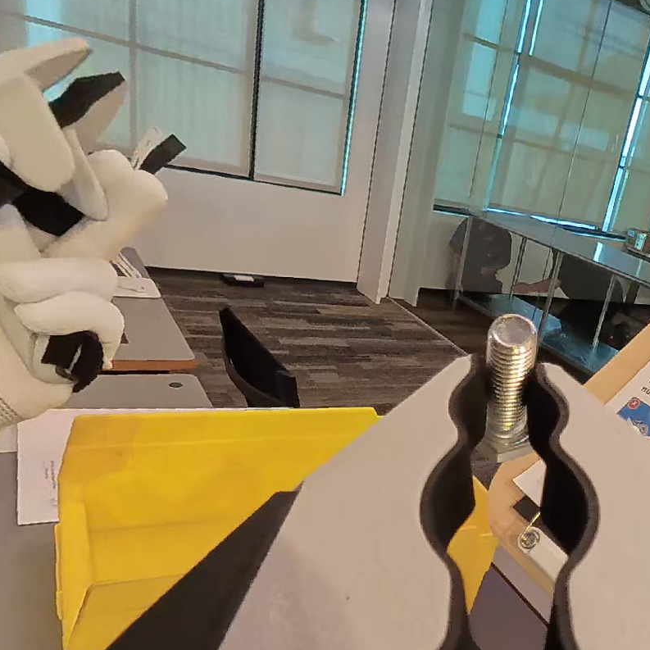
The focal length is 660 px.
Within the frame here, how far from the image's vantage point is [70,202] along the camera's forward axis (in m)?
0.397

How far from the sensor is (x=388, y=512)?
8.9cm

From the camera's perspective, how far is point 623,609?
0.066 metres

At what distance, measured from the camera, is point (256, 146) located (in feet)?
18.236

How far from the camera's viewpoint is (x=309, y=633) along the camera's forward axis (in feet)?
0.238

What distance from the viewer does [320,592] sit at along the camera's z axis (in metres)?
0.078
